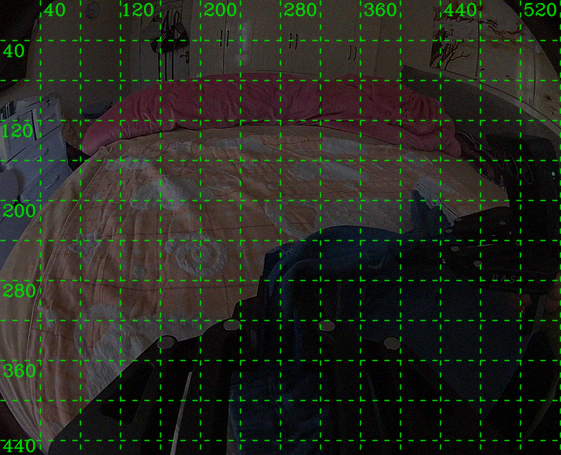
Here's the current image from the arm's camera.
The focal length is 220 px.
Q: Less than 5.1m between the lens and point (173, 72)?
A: Yes
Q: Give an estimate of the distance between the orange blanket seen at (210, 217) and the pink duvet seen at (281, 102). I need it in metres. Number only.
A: 0.599
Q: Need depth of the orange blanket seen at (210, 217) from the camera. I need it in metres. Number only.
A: 0.278
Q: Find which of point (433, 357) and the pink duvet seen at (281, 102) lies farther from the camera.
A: pink duvet seen at (281, 102)
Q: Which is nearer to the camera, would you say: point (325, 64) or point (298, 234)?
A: point (298, 234)
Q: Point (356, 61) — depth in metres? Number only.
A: 2.011
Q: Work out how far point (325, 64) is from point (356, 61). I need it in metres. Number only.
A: 0.461
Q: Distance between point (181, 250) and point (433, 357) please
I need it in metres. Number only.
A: 0.283
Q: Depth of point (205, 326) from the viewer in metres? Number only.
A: 0.170
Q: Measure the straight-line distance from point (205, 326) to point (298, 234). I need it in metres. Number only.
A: 0.159
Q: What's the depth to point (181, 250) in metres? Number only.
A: 0.231
